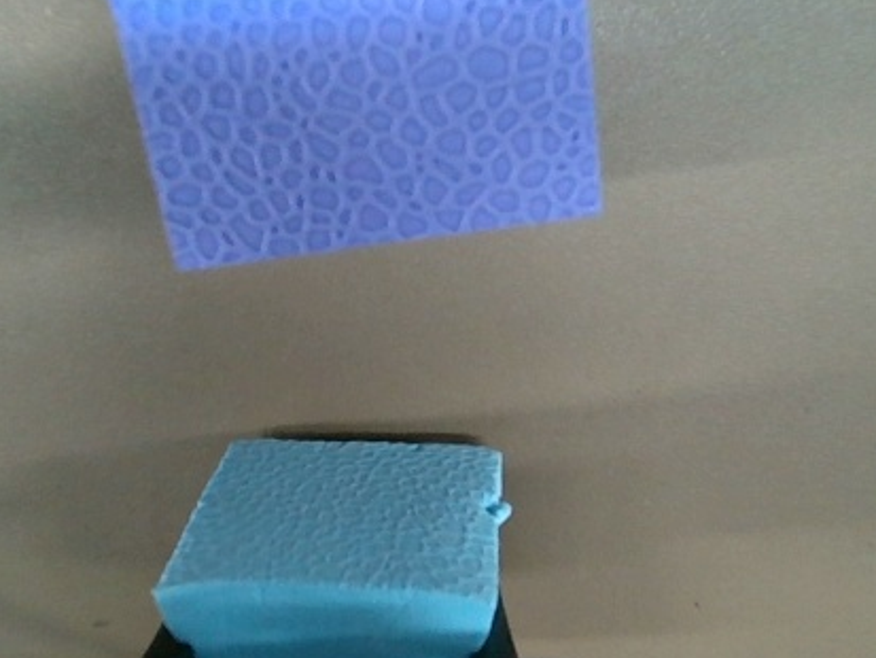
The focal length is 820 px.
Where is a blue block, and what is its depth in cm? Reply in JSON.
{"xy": [351, 1], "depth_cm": 13.2}
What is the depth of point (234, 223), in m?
0.147
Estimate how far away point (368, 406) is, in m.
0.180
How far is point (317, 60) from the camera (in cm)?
13.6
